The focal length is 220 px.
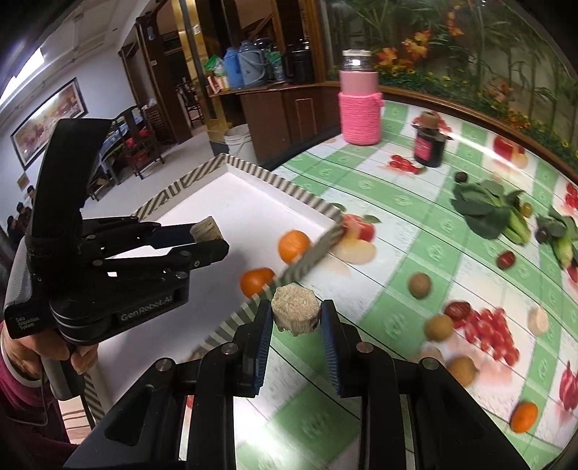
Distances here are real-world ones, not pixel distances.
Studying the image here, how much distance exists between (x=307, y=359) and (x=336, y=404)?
4.3 centimetres

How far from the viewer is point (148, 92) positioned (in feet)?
8.962

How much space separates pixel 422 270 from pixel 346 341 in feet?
0.501

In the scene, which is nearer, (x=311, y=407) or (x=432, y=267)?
(x=311, y=407)

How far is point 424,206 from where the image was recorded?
25.0 centimetres

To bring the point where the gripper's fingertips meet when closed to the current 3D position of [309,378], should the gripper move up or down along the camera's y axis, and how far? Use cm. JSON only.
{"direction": "down", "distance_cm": 6.3}

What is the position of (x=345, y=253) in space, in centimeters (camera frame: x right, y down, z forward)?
(5.1, 0.5, 22.3)

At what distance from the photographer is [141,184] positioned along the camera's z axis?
2.260 meters

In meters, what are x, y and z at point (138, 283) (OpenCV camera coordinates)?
(-0.081, 0.018, 0.093)

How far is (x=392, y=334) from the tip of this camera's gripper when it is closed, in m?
0.093

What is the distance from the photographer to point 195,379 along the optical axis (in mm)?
64

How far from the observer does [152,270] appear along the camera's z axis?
11.3 centimetres

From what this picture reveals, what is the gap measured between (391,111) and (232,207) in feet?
1.420

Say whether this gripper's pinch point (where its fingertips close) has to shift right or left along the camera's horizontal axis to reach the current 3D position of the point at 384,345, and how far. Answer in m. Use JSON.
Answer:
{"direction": "right", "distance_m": 0.072}

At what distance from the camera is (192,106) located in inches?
133.83

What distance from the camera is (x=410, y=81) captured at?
773 mm

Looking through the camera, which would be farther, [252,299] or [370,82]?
[370,82]

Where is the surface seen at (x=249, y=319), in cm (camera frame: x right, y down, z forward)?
(-3.7, 5.7, 17.2)

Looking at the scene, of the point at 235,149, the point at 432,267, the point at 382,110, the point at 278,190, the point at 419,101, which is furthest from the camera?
the point at 235,149

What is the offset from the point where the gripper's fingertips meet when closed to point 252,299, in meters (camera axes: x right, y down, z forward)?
(-0.033, 0.001, 0.034)

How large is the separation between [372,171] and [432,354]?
0.886 feet

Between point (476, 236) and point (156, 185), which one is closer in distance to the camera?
point (476, 236)

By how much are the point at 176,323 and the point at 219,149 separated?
229.5cm

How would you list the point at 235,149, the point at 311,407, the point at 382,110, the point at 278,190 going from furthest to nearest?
the point at 235,149
the point at 382,110
the point at 278,190
the point at 311,407

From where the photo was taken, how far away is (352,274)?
0.676 feet

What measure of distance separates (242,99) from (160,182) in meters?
1.486

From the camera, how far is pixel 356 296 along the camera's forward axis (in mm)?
191
